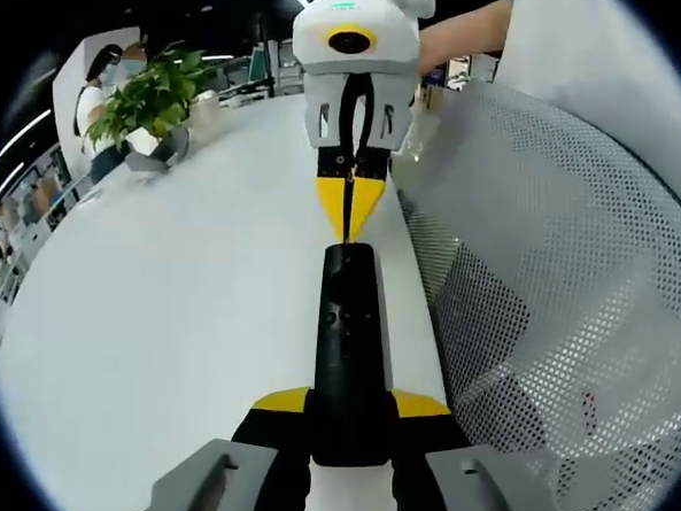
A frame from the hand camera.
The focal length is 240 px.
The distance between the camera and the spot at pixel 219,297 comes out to 17.3 centimetres.
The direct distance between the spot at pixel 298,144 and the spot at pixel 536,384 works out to 48.3 centimetres.
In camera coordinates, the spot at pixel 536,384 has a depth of 10.9 centimetres.
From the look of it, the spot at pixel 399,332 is 14.7 centimetres from the camera.
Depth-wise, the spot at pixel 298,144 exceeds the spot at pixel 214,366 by 28.8 centimetres.
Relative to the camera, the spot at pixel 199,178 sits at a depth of 35.2 centimetres.
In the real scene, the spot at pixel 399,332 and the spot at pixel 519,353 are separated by 9.6 centimetres, point to point.
